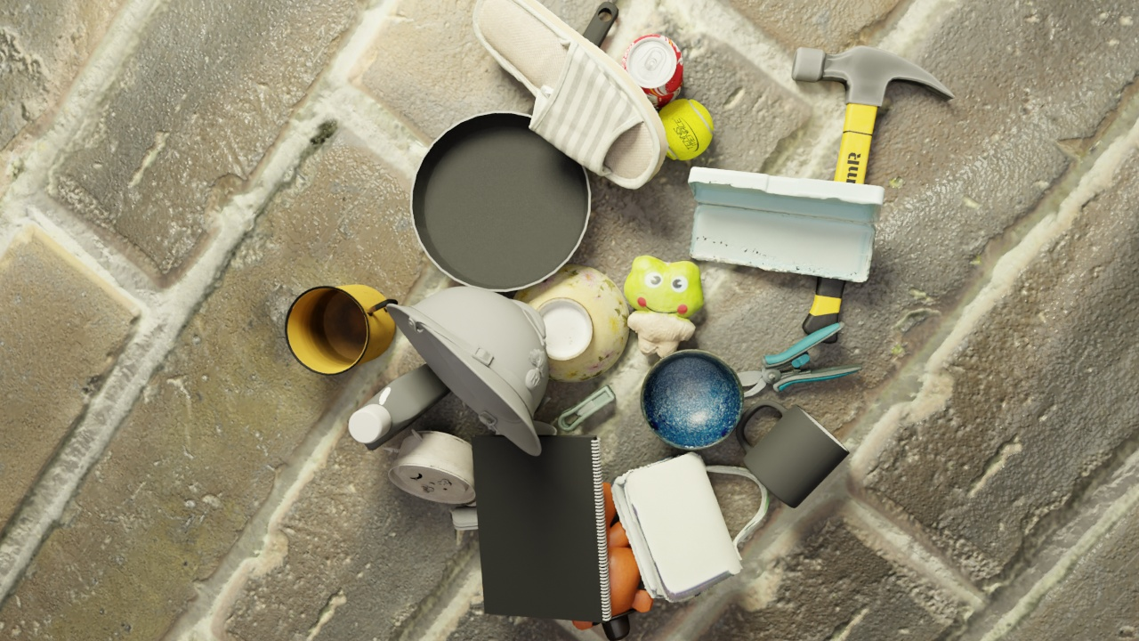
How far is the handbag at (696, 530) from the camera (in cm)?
93.7
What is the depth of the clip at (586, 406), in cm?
96.6
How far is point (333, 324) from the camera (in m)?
0.91
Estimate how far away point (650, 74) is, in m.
0.85
